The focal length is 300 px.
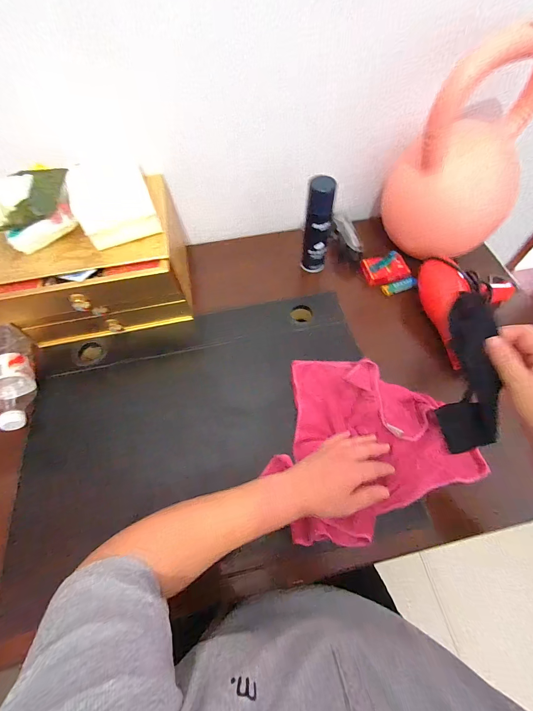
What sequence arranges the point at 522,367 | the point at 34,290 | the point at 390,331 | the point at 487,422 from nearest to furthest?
the point at 522,367
the point at 487,422
the point at 34,290
the point at 390,331

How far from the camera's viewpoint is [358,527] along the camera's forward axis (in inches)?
16.05

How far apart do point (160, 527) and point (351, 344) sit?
436 mm

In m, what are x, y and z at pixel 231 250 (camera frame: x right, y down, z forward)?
(-0.092, -0.281, 0.800)

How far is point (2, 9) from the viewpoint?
0.676m

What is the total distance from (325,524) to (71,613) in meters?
0.296

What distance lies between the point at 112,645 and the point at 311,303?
0.548 m

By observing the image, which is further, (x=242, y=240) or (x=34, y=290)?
(x=242, y=240)

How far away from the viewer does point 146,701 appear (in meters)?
0.196

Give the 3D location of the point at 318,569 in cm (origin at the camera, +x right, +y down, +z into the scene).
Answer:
(10.1, 40.9, 56.5)

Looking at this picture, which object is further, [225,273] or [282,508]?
[225,273]

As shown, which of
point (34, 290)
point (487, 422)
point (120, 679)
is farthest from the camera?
point (34, 290)

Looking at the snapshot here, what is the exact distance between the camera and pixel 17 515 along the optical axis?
1.478 ft

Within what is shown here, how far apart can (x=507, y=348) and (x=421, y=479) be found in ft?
0.790

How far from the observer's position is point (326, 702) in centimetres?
21.9

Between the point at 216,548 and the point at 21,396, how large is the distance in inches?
16.89

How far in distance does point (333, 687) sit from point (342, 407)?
0.324 metres

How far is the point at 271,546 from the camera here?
0.575m

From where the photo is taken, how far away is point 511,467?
462 mm

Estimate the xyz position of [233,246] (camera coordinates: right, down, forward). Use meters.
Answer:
(-0.087, -0.289, 0.799)

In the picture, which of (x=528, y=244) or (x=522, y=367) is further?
(x=528, y=244)

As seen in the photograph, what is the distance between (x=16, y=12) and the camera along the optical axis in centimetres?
69.1

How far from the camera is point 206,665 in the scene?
0.252 m
